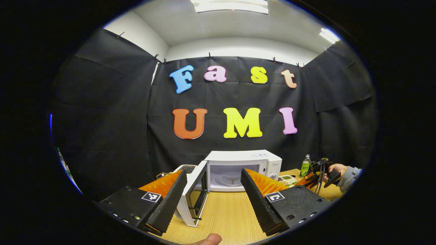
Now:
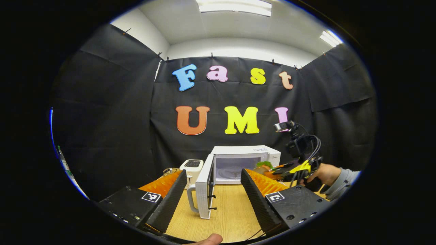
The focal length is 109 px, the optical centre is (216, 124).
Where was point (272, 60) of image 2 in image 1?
[273, 58]
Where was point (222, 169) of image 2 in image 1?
[219, 174]
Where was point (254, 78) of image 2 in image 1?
[255, 77]
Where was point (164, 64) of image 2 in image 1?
[161, 66]
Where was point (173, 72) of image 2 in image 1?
[171, 74]
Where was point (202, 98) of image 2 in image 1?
[200, 100]
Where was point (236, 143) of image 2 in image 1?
[236, 147]
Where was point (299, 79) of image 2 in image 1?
[302, 77]
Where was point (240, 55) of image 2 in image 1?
[240, 54]
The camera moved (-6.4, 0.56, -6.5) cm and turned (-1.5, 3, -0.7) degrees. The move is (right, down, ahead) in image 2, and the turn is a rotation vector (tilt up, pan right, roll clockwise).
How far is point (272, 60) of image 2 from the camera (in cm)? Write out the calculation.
Match in image 1: (273, 58)
Lens distortion: too large to triangulate
Estimated depth ≈ 109.8 cm
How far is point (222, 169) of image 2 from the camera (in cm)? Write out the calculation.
Match in image 1: (219, 174)
Lens distortion: too large to triangulate
Estimated depth ≈ 61.8 cm
